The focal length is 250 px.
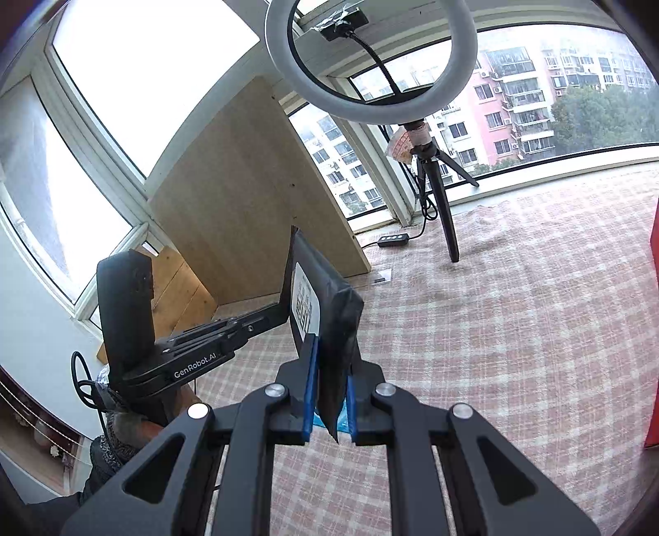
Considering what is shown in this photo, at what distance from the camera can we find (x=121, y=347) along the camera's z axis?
12.2 cm

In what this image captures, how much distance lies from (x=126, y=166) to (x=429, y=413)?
36.41 inches

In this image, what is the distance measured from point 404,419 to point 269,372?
43.6 cm

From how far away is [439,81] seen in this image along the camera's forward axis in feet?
0.688

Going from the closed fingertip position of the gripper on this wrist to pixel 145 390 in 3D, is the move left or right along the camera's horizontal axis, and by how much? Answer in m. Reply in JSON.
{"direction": "left", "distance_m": 0.120}

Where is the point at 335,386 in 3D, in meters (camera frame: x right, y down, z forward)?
(0.002, 0.050, 0.107)

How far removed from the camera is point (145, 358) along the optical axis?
0.139m

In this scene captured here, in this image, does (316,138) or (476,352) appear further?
(316,138)

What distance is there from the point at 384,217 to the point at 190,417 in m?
0.537

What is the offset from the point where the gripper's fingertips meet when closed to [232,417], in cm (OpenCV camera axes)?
(-3.3, 1.0, -6.0)

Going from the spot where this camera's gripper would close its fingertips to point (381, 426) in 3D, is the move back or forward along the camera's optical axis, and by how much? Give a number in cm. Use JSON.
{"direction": "back", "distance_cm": 6.3}

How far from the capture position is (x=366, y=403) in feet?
0.247

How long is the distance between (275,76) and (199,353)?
40.8 cm

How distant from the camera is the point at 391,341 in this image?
35.0 cm

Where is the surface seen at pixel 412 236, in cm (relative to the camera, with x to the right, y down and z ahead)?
(15.9, -7.4, 47.2)

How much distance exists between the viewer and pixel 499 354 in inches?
9.62

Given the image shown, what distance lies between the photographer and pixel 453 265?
37.4 cm

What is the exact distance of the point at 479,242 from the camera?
0.366 m

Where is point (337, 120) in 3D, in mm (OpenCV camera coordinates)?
(11, -267, 382)

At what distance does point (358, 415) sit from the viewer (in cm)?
7.1

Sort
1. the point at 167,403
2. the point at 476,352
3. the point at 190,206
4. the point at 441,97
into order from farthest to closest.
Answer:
the point at 190,206, the point at 476,352, the point at 441,97, the point at 167,403

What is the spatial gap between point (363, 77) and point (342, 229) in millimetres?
284

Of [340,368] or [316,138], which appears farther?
[316,138]

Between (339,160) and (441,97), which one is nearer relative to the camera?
(441,97)

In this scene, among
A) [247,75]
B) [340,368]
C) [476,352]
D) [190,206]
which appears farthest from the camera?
[190,206]

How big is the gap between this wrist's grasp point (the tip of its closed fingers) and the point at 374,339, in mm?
258

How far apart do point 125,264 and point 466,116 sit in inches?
20.84
